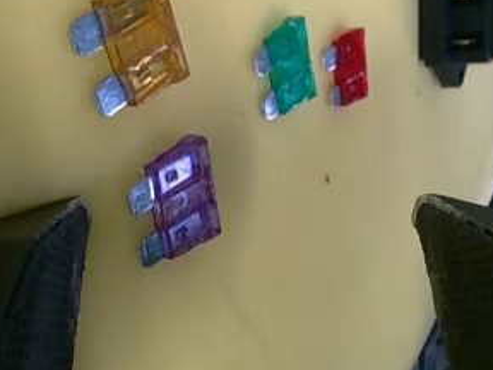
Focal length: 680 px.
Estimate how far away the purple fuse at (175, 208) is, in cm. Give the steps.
Physical span ≈ 1.7 cm
Opposite edges: (166, 151), (183, 253)
Span in the image = sqrt((183 - 166)^2 + (253 - 151)^2) = 103 px
Depth = focal length * physical span / span in the image = 680 * 1.7 / 103 = 11.2 cm
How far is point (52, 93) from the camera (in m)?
0.091
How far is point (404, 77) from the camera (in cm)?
21.5
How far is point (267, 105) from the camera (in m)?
0.137
